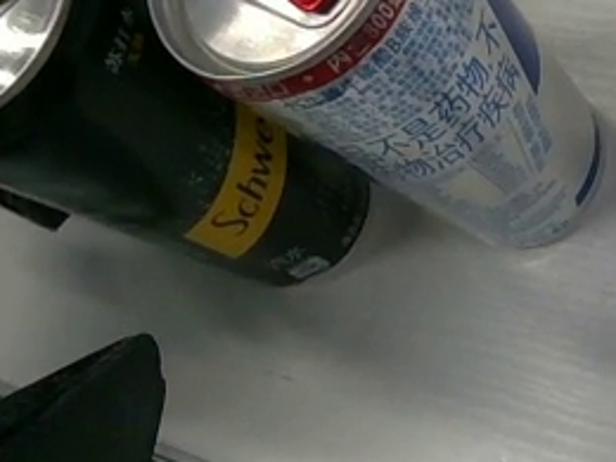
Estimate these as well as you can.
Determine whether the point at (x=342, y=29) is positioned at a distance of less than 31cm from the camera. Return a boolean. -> True
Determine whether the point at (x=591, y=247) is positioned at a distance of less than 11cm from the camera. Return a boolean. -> False
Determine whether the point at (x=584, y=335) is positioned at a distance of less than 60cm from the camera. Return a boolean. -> True
